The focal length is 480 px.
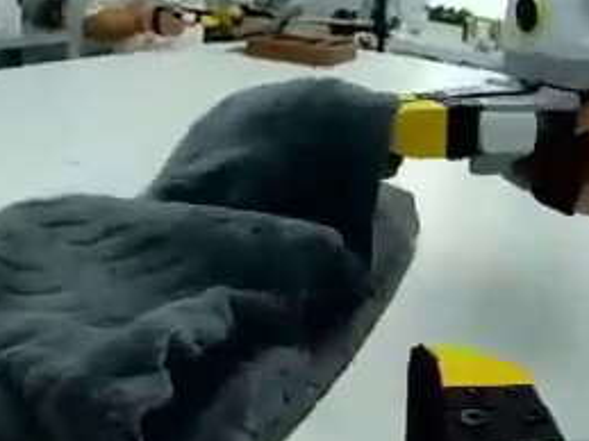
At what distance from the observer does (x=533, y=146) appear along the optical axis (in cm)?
22.8

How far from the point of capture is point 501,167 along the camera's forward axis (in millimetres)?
252

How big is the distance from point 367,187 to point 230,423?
0.130 m

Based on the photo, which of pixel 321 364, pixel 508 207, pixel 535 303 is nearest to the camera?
pixel 321 364

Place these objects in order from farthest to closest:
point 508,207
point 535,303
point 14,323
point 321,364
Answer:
point 508,207, point 535,303, point 321,364, point 14,323

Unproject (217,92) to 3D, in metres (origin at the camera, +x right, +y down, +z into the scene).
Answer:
(-0.129, -0.220, 0.799)

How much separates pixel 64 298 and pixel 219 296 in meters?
0.071

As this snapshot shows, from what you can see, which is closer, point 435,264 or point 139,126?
point 435,264

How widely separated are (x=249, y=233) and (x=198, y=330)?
0.058 meters

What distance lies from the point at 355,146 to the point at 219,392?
0.130m

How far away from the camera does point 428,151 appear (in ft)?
0.772

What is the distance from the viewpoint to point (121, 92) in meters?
0.736

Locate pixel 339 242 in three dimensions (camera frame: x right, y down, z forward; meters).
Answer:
(0.021, 0.010, 0.221)

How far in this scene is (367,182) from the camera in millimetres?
241

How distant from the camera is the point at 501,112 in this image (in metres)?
0.226

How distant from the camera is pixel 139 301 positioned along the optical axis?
199 mm

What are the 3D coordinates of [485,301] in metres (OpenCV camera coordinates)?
(0.131, 0.056, 0.305)

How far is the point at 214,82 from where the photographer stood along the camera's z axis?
88.7 centimetres

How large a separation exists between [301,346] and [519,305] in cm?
17.3

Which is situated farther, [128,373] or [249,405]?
[249,405]

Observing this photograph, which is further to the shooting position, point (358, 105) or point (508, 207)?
point (508, 207)

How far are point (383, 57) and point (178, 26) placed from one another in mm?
738

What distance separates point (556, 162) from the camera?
234mm
